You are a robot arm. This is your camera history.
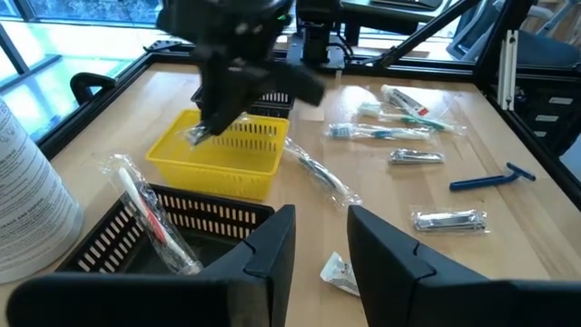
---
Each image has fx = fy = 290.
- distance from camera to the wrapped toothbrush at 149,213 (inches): 11
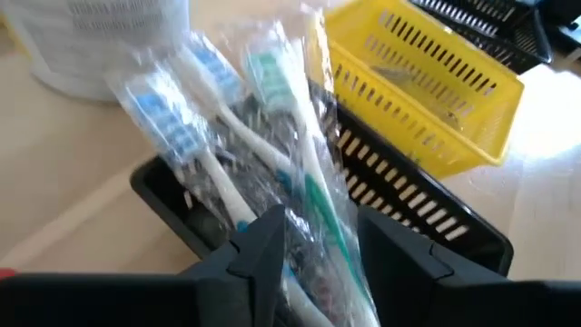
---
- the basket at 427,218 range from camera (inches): 7
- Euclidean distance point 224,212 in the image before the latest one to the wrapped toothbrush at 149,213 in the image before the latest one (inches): 3
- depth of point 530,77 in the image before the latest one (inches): 24
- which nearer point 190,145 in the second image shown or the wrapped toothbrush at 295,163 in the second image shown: point 190,145 in the second image shown
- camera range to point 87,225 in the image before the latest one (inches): 13
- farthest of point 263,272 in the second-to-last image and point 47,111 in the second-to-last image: point 47,111 in the second-to-last image
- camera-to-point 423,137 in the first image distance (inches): 19
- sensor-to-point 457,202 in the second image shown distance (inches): 6
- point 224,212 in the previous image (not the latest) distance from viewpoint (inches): 12
